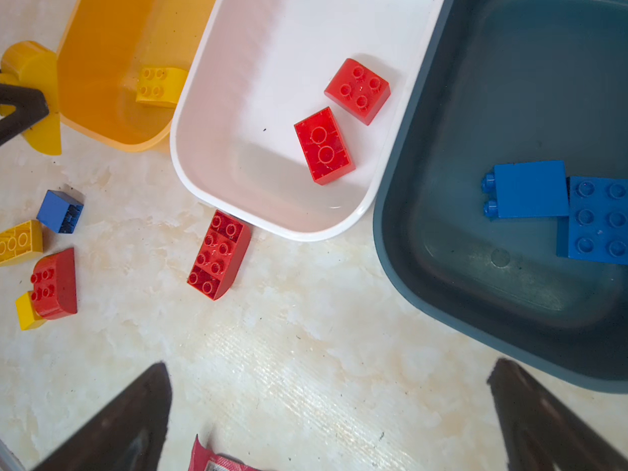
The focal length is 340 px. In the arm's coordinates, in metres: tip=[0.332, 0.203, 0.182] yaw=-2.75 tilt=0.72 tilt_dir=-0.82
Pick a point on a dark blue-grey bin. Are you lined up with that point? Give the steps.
Dark blue-grey bin: pixel (616, 53)
Going straight down, the gripper lands at: (395, 306)
Error right in the picture ≈ 0.158 m
Error up in the picture ≈ 0.159 m
Picture right, in the arm's axes = (cos(yaw), sin(yaw)) = (cos(-2.75), sin(-2.75)) = (-0.924, -0.382)
Picture up, in the arm's axes = (-sin(yaw), cos(yaw)) = (0.382, -0.924)
Move = error right × picture right + error up × picture up = 0.158 × (-0.924, -0.382) + 0.159 × (0.382, -0.924) = (-0.085, -0.207) m
New position = tip + move = (0.332, 0.203) + (-0.085, -0.207) = (0.247, -0.004) m
Distance to move = √((-0.085)² + (-0.207)²) = 0.224 m
Lined up (within 0.02 m)? 0.224 ≥ 0.02, so no
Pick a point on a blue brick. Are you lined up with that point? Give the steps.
Blue brick: pixel (526, 187)
Going straight down, the gripper lands at: (395, 306)
Error right in the picture ≈ 0.086 m
Error up in the picture ≈ 0.070 m
Picture right, in the arm's axes = (cos(yaw), sin(yaw)) = (cos(-2.75), sin(-2.75)) = (-0.924, -0.382)
Picture up, in the arm's axes = (-sin(yaw), cos(yaw)) = (0.382, -0.924)
Move = error right × picture right + error up × picture up = 0.086 × (-0.924, -0.382) + 0.070 × (0.382, -0.924) = (-0.053, -0.098) m
New position = tip + move = (0.332, 0.203) + (-0.053, -0.098) = (0.279, 0.105) m
Distance to move = √((-0.053)² + (-0.098)²) = 0.111 m
Lined up (within 0.02 m)? 0.111 ≥ 0.02, so no
